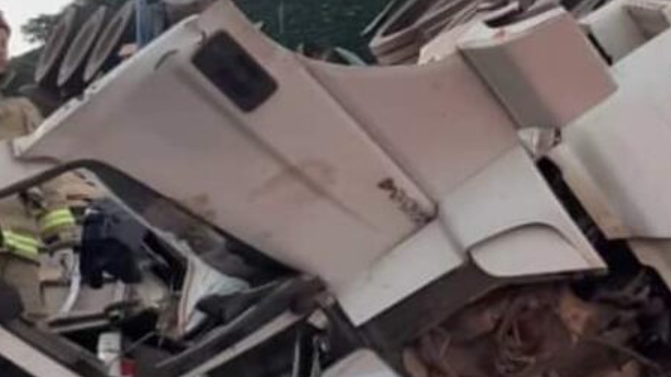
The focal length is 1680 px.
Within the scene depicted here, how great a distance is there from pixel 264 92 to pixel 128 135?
11.5 inches

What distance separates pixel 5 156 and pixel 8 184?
0.20ft

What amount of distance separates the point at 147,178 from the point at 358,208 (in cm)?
45

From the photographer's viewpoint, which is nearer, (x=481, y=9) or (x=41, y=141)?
(x=41, y=141)

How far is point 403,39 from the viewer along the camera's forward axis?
4910 mm

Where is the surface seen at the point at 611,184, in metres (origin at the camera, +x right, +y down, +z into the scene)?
(0.58, -0.01, 3.50)

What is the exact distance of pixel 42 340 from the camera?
12.4 ft

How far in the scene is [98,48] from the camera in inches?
247

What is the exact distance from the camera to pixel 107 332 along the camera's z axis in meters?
5.32

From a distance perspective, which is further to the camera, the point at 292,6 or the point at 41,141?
the point at 292,6

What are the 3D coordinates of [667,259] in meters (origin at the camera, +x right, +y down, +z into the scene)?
(0.70, 0.15, 3.54)

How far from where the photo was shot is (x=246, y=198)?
3518 millimetres

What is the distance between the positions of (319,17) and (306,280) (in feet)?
16.9

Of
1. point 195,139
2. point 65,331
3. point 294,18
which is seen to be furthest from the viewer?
point 294,18

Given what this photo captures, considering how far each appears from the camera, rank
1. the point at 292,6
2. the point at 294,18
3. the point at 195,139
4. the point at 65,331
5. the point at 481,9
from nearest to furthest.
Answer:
the point at 195,139 → the point at 481,9 → the point at 65,331 → the point at 294,18 → the point at 292,6

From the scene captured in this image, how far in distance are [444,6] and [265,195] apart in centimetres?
160

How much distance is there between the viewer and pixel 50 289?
6159mm

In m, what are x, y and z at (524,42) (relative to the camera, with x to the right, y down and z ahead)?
(0.39, -0.30, 3.48)

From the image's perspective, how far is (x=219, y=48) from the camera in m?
3.40

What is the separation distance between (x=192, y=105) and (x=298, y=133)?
229 millimetres

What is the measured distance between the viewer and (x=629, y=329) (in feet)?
12.2

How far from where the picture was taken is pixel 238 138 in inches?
137

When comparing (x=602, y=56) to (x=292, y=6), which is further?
(x=292, y=6)
